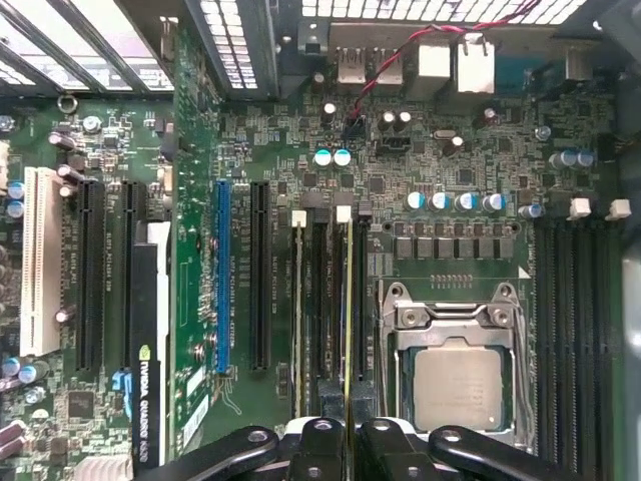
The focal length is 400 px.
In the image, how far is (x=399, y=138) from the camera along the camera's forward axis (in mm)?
194

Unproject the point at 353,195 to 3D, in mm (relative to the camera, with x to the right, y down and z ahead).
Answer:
(17, -25, 197)

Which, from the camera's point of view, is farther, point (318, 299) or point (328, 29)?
point (318, 299)

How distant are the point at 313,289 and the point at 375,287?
3.1 cm

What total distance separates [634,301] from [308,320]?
0.548ft

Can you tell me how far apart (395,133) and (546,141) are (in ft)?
0.264

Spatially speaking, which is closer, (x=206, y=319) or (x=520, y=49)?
(x=206, y=319)

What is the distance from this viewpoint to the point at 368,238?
19.9 cm

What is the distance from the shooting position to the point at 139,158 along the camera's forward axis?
19.5 centimetres

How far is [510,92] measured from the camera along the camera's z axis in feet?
0.671

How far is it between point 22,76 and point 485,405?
262mm

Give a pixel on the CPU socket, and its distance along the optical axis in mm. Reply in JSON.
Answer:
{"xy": [462, 386], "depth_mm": 192}

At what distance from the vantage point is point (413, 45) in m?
0.176

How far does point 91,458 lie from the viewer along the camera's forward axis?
18.6 centimetres

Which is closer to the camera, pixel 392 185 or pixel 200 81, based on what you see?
pixel 200 81

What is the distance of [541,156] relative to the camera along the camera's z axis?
0.205m

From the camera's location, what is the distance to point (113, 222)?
0.194 metres

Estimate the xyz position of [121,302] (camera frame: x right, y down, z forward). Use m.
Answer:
(-0.094, 0.027, 0.189)
